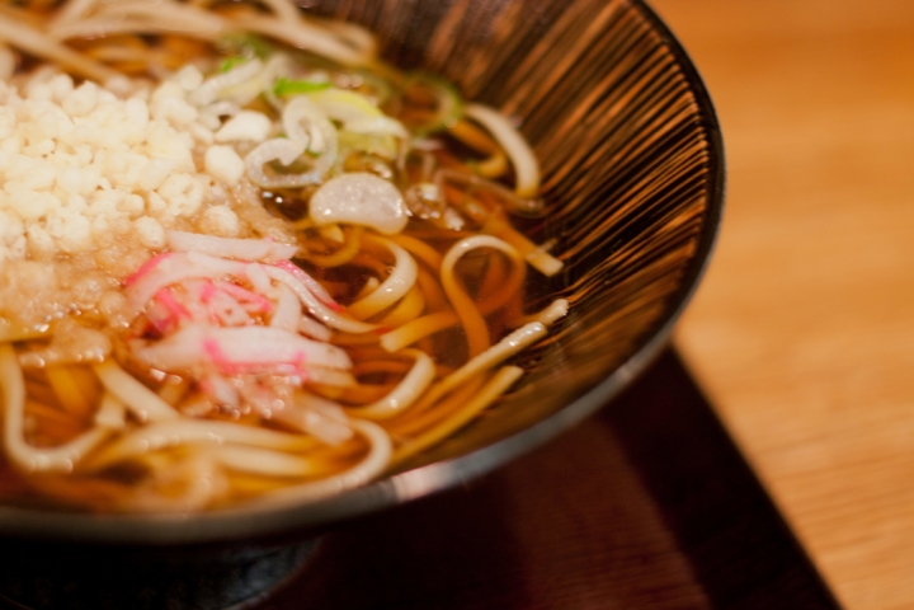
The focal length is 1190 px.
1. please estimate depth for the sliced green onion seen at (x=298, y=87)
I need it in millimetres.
269 millimetres
